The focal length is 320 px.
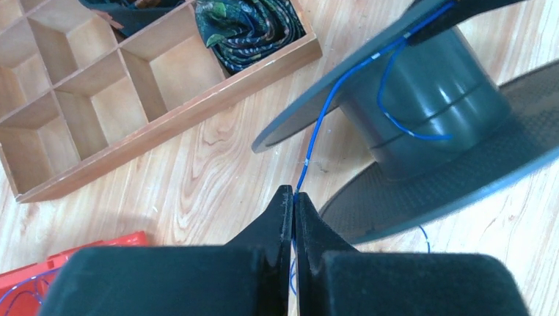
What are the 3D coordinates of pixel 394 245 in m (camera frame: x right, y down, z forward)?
(0.108, 0.083, 0.291)

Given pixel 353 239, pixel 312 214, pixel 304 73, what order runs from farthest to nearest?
pixel 304 73 > pixel 353 239 > pixel 312 214

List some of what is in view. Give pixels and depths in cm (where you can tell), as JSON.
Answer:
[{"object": "thin blue cable", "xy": [322, 116]}, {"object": "dark grey spool", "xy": [434, 102], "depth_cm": 15.1}]

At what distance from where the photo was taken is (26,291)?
1.196ft

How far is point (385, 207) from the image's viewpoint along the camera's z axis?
148 millimetres

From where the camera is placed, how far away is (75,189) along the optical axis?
0.377 m

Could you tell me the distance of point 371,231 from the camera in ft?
0.439

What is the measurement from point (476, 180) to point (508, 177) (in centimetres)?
1.3

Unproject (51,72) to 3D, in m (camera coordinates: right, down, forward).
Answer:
(-0.236, -0.088, 0.337)

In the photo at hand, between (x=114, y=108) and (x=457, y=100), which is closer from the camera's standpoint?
(x=457, y=100)

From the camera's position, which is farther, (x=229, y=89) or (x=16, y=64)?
(x=16, y=64)

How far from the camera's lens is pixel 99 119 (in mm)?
369

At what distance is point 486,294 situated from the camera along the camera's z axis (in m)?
0.031

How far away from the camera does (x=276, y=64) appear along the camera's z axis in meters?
0.281

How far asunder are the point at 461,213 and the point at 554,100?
17.4 cm

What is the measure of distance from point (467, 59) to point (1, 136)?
0.438 m

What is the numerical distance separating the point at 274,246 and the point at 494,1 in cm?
10.3

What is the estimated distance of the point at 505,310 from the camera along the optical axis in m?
0.030
